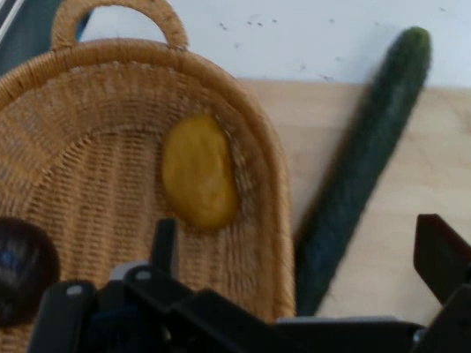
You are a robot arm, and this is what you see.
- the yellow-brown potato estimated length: 8.9 cm
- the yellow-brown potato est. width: 5.3 cm
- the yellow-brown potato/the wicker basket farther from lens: The wicker basket
